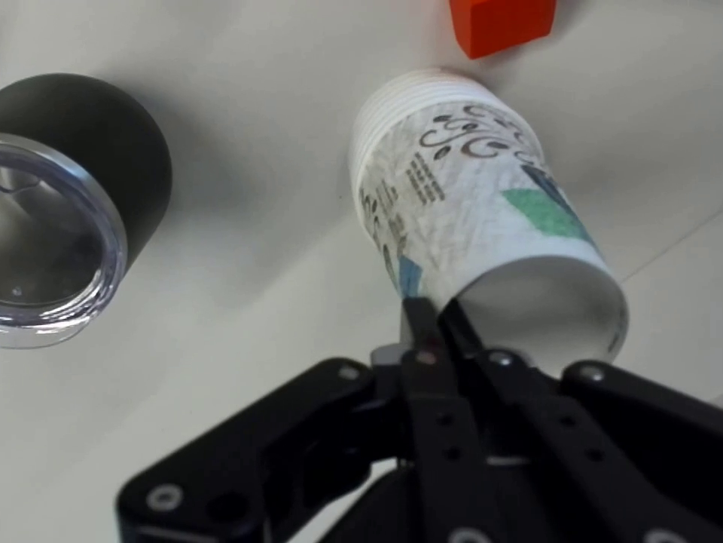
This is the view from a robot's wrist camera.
estimated depth of the surface at x=509, y=173: 194 millimetres
real distance the surface at x=597, y=483 to the surface at x=471, y=183: 127 millimetres
distance from the surface at x=142, y=464 to the surface at x=509, y=173: 371 millimetres
